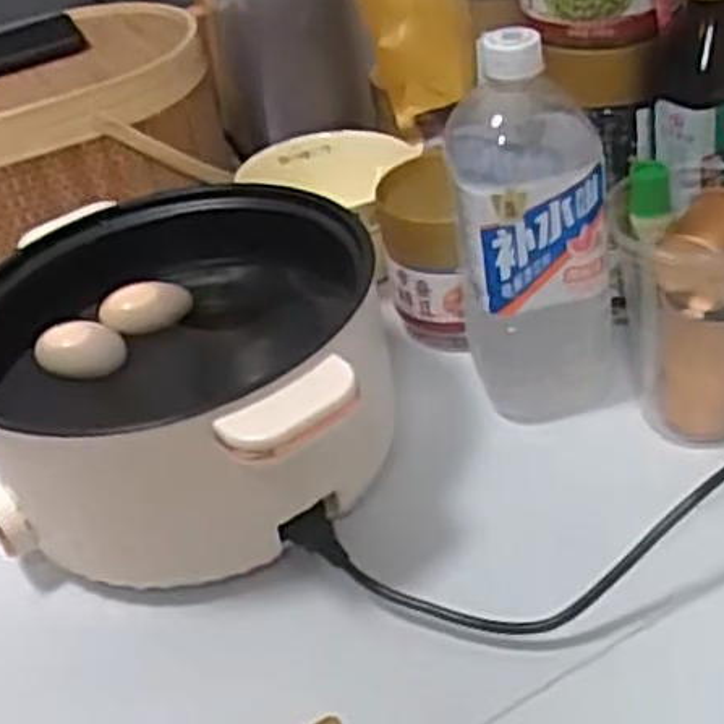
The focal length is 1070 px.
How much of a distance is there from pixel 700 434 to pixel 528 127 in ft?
0.669

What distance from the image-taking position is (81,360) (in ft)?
1.976

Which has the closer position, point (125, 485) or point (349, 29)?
point (125, 485)

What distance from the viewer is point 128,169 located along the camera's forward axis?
75.9 centimetres

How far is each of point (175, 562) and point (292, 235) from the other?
20.5cm

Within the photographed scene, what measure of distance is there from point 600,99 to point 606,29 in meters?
0.043

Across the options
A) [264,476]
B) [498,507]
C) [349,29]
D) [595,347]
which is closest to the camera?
[264,476]

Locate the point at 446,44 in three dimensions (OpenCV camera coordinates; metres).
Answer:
(0.058, -0.219, 0.720)

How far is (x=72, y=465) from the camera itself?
0.512 m

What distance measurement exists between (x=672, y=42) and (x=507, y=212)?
13.8 centimetres

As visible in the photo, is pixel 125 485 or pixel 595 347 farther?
pixel 595 347

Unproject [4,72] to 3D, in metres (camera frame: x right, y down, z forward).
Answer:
(-0.255, -0.208, 0.778)

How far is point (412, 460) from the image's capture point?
0.617m

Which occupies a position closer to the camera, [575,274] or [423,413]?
[575,274]

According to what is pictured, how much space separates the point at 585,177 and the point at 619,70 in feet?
0.279

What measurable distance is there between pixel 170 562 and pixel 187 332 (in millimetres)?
134

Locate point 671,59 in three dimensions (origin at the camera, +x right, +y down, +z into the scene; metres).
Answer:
(0.170, -0.166, 0.564)

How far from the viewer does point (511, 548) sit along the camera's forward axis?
545mm

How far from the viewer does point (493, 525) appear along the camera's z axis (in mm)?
564

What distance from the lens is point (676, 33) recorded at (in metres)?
0.556

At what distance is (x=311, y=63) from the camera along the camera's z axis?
2.518ft

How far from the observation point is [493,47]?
521 millimetres

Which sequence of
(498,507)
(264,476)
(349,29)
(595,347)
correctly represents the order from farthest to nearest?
1. (349,29)
2. (595,347)
3. (498,507)
4. (264,476)
